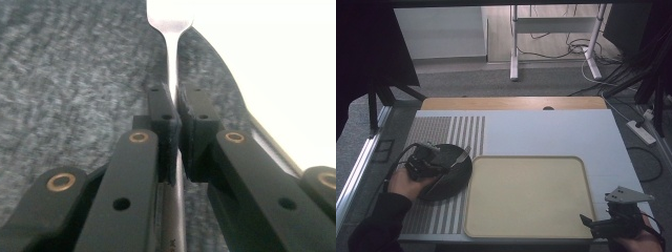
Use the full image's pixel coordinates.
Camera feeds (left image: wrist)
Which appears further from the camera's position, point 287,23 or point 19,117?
point 287,23

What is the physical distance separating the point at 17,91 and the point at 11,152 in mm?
39

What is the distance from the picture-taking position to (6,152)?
13.0cm

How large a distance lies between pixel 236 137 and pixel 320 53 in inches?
6.92

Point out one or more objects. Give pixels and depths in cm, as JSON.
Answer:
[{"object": "speckled plate", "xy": [41, 105], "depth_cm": 14.0}, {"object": "cream tray", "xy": [304, 79], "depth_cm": 19.5}]

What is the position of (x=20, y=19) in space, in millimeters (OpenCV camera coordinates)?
(-93, -67, 138)

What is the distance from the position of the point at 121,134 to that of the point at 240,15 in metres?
0.144

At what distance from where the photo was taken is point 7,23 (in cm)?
13.6

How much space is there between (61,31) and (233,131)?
0.130 metres

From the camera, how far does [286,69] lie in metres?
0.193

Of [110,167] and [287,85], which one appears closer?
[110,167]

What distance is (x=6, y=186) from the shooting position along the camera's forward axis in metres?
0.127

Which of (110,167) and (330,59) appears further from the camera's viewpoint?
(330,59)

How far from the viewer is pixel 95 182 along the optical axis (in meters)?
0.069

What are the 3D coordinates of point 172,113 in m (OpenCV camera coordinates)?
(0.002, -0.005, 0.091)

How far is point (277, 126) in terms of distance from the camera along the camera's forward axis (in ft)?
0.591

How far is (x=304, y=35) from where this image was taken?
0.669 feet

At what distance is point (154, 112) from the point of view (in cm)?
9.1
